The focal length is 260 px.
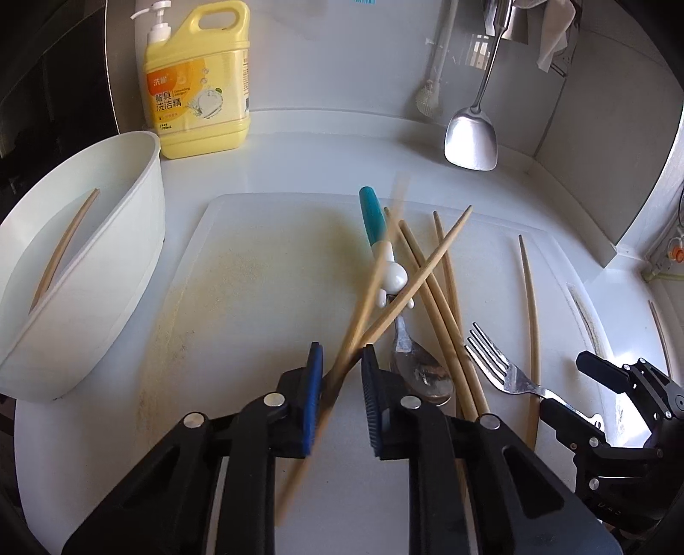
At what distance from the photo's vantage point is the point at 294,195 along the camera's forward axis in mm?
222

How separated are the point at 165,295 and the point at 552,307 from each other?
1.024ft

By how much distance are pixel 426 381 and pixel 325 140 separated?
1.122ft

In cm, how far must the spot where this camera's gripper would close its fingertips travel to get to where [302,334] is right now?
2.6

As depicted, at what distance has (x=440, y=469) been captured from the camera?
0.156ft

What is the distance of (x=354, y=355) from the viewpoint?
12.8 cm

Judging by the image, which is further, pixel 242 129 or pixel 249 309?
pixel 242 129

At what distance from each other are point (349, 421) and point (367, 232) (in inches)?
4.64

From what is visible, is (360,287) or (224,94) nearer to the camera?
(360,287)

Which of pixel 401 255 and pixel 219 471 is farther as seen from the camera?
pixel 401 255

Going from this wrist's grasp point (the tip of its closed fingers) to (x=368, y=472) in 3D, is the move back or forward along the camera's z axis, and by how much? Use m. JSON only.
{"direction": "back", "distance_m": 0.030}

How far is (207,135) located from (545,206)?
0.530 meters

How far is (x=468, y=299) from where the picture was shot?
6.69 inches

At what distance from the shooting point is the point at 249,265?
16.8cm

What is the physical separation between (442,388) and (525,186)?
0.437m

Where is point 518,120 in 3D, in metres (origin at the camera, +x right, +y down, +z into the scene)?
(0.334, -0.314, 0.338)

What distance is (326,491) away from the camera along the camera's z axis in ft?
0.305

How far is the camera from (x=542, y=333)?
0.160 meters

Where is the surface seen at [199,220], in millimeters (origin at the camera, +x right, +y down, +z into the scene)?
(-128, -59, 207)

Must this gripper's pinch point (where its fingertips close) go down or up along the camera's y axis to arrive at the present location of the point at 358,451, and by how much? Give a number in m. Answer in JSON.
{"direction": "down", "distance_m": 0.044}

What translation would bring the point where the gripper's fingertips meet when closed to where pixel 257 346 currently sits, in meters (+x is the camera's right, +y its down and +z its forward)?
(-0.046, -0.002, 0.004)

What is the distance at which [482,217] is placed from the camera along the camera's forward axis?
0.240 meters

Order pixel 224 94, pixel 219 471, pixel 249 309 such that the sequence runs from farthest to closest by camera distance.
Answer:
1. pixel 224 94
2. pixel 249 309
3. pixel 219 471

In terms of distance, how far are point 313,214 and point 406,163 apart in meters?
0.187

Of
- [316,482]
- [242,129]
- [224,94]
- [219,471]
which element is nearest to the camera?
[219,471]

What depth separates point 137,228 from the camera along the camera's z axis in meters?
0.122

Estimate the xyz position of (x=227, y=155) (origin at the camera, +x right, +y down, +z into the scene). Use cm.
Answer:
(-15.1, -17.2, 29.2)
